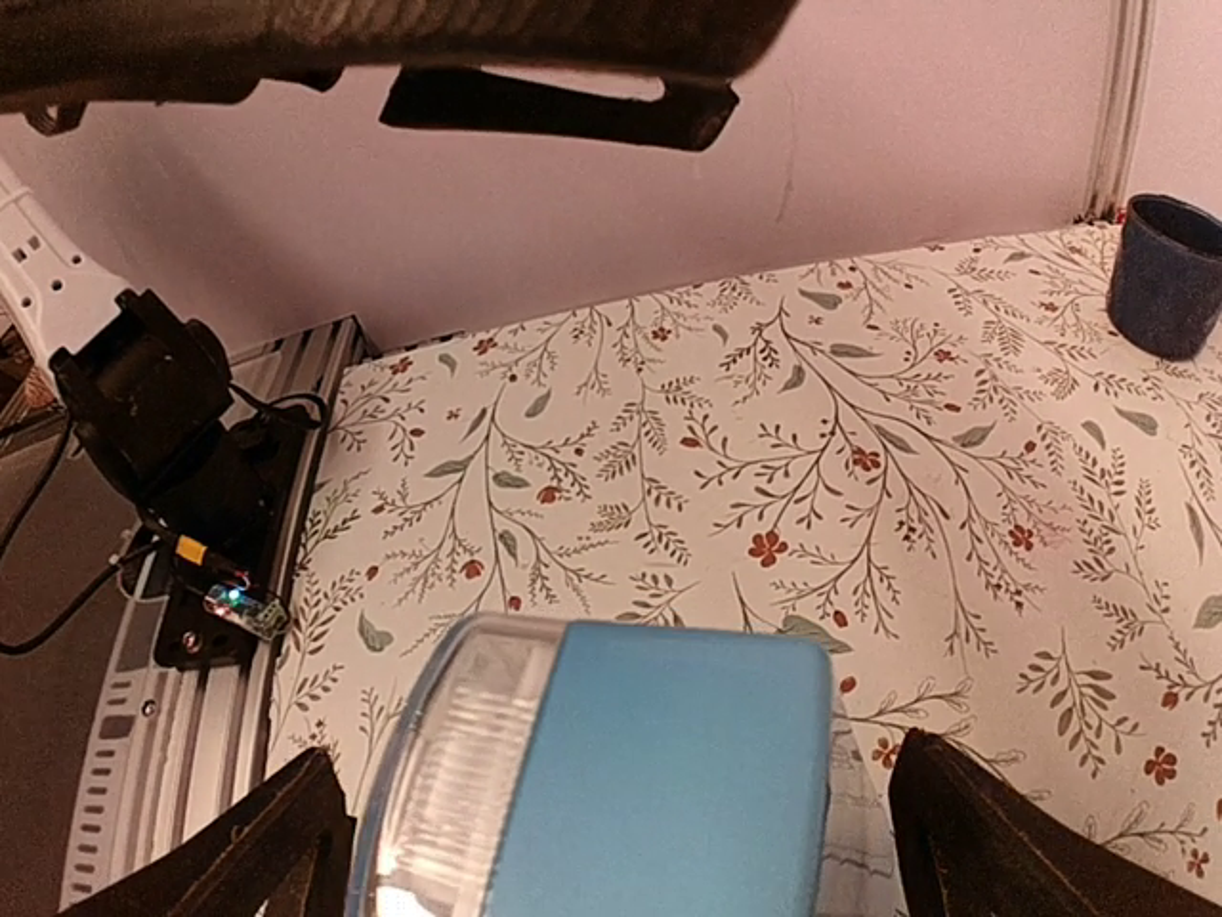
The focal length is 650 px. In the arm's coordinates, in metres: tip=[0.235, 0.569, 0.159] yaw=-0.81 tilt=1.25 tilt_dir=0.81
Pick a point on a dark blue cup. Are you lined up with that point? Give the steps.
Dark blue cup: at (1165, 297)
Going straight down, the gripper lands at: (687, 896)
Offset right in the image ≈ 0.338 m
Offset up in the image ≈ 0.250 m
Image right, in the arm's axes = (cos(yaw), sin(yaw)) = (cos(-0.81), sin(-0.81)) = (0.689, -0.724)
Image up, in the arm's axes = (-sin(yaw), cos(yaw)) = (0.724, 0.689)
Move = offset right · image right + offset up · image up = 0.338 · (0.689, -0.724) + 0.250 · (0.724, 0.689) = (0.414, -0.072) m
Goal = tip + move = (0.235, 0.569) + (0.414, -0.072) = (0.649, 0.497) m
Length of the move = √(0.414² + (-0.072)²) = 0.420 m
Lined up (within 0.02 m)? 0.420 ≥ 0.02, so no
